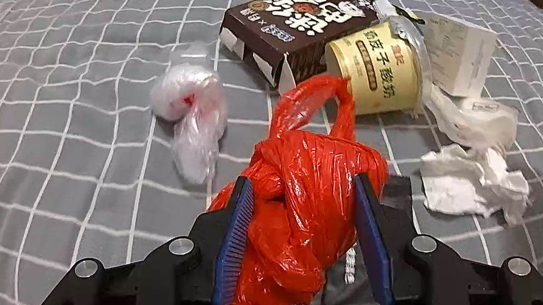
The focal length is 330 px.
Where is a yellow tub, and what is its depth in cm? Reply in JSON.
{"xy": [378, 71], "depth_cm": 24.0}
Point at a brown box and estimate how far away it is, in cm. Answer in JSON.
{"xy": [299, 21], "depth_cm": 28.9}
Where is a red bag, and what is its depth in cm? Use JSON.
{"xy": [304, 216], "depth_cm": 10.5}
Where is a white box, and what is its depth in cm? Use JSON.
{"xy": [460, 58], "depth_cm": 26.8}
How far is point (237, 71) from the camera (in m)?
0.300
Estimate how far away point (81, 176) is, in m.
0.203
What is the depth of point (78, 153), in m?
0.215
